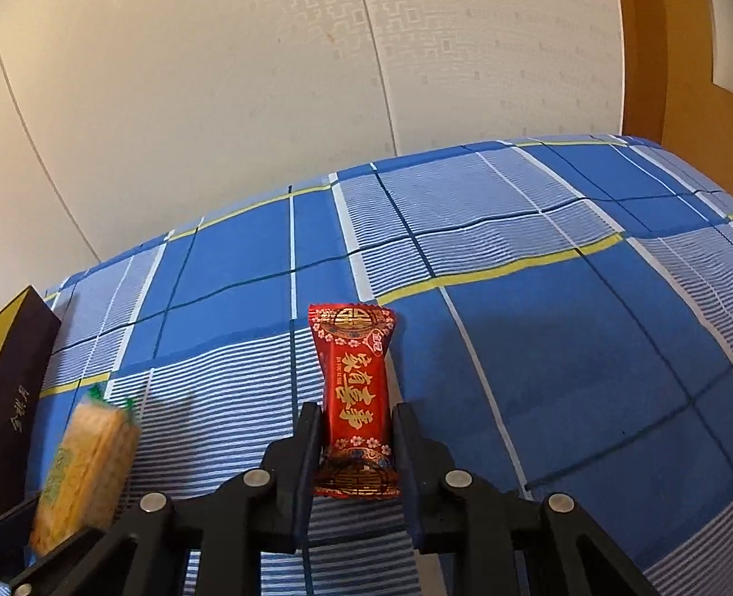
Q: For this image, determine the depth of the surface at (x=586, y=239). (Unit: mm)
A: Close to 178 mm.
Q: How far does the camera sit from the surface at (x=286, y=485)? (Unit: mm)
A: It's about 67 mm away.
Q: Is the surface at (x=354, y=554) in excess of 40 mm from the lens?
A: yes
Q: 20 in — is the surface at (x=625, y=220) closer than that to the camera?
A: yes
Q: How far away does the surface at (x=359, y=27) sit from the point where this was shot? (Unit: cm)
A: The surface at (x=359, y=27) sits about 25.1 cm away.
